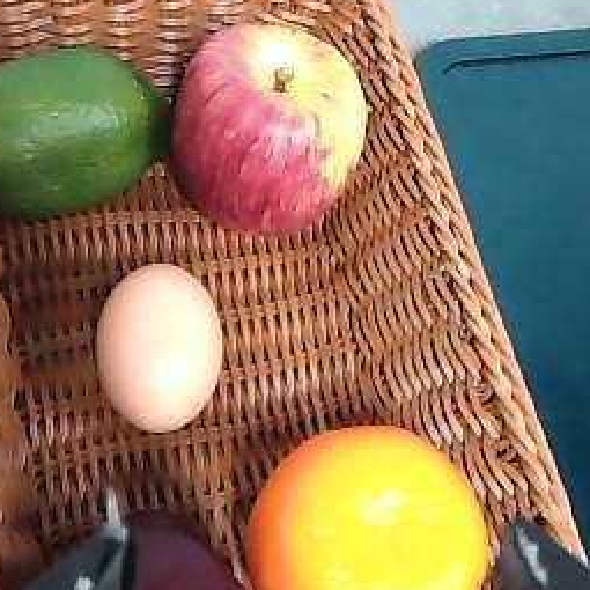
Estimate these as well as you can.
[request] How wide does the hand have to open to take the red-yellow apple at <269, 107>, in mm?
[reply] Roughly 67 mm.
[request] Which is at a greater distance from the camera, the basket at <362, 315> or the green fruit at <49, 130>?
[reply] The basket, it's more distant.
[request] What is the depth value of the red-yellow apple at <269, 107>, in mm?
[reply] It's about 359 mm away.
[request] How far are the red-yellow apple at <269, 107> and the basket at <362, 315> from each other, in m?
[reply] It comes to 0.094 m.
